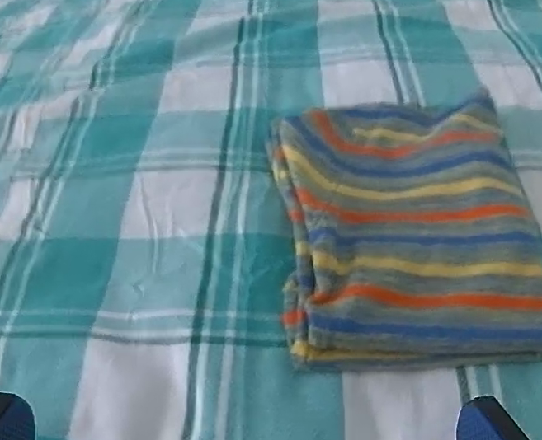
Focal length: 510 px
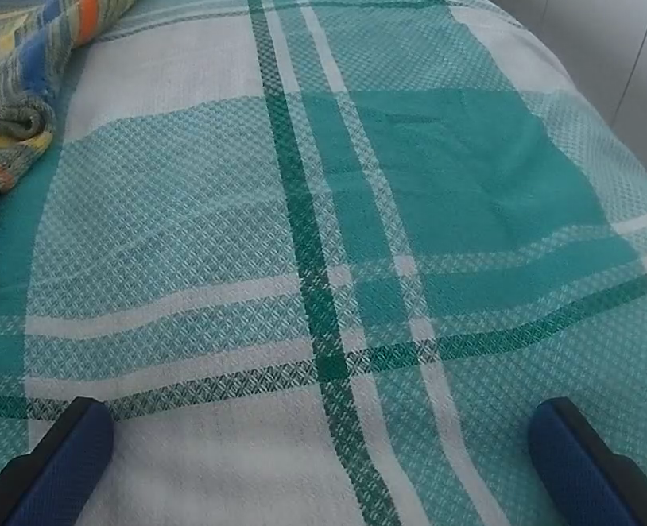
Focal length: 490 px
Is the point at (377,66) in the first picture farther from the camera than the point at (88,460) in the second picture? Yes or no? yes
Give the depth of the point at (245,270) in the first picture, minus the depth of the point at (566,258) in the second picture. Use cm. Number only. 25.3
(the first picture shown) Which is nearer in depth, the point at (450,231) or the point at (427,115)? point at (450,231)
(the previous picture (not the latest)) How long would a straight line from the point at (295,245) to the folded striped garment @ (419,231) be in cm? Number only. 9.2
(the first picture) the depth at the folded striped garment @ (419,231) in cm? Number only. 35.5
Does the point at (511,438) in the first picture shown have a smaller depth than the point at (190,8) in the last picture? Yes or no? yes
